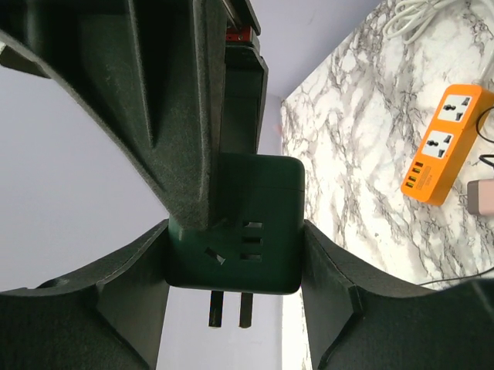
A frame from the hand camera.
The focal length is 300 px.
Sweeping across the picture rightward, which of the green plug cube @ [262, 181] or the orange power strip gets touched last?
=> the orange power strip
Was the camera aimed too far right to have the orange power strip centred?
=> no
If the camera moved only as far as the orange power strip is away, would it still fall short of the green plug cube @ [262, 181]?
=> no
